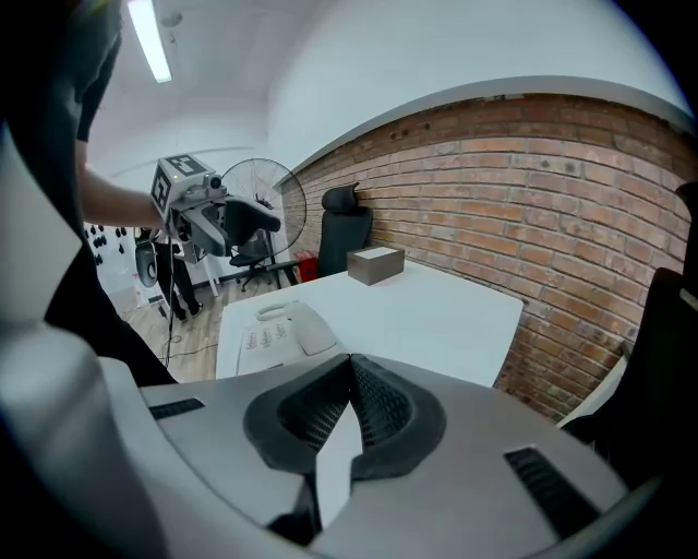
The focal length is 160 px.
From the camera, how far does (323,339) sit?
242 mm

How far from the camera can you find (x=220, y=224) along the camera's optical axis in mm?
220

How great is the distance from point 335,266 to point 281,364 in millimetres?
906

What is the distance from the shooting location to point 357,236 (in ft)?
3.045

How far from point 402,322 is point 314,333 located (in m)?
0.240

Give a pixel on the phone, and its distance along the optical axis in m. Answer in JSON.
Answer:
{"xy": [275, 333], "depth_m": 0.303}

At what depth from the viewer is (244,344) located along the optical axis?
0.272 m

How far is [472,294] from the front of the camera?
1.597 ft

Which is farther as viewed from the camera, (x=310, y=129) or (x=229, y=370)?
(x=310, y=129)

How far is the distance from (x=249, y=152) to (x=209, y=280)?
209.1 cm

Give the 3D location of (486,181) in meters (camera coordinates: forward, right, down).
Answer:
(0.445, 0.491, -0.332)

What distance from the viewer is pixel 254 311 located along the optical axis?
1.481ft

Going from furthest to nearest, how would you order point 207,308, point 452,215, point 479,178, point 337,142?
point 207,308
point 337,142
point 452,215
point 479,178

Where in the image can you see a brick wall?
(524,186)

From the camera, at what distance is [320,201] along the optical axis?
1.465 meters

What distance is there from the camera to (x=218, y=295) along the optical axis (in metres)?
2.050

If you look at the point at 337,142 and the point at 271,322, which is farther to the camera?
the point at 337,142

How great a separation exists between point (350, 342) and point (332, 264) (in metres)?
0.826

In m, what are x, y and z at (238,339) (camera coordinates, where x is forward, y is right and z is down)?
(0.346, -0.274, 0.158)
